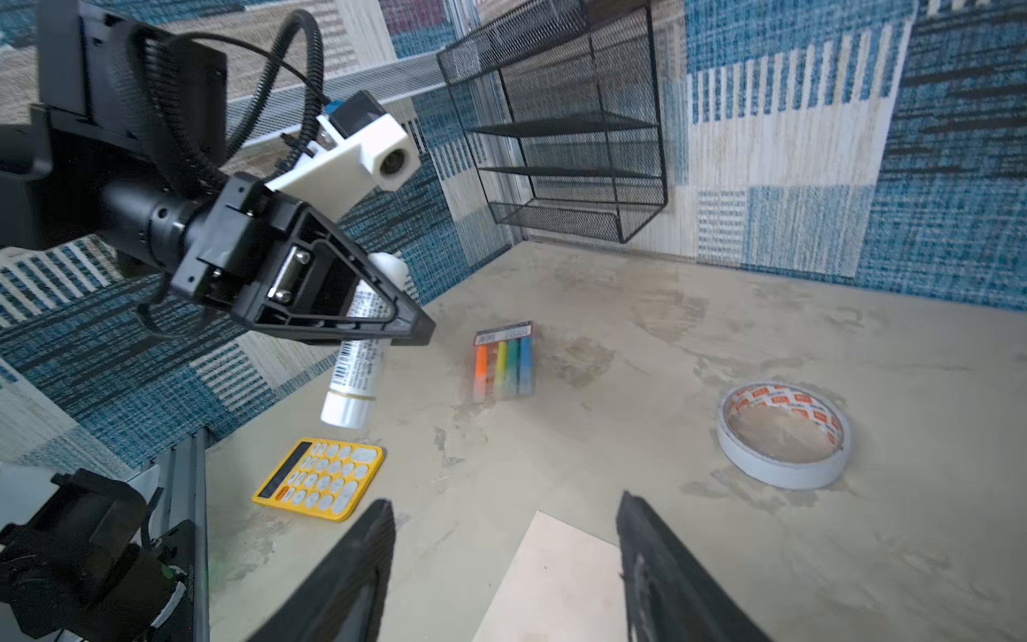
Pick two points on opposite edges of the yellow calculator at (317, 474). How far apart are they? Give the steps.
Actual size: about 9.0 cm
Endpoints: (309, 514), (326, 439)
Size in the image = sqrt((326 - 309)^2 + (514 - 439)^2) = 77 px
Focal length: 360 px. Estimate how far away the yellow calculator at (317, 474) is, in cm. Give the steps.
Distance = focal length * actual size / size in the image = 360 * 9.0 / 77 = 42.1 cm
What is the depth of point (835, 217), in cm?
44.9
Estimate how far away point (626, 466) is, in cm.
33.7
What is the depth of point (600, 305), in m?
0.558
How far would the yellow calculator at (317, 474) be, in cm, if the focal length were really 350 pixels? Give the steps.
Distance = focal length * actual size / size in the image = 350 * 9.0 / 77 = 40.9 cm
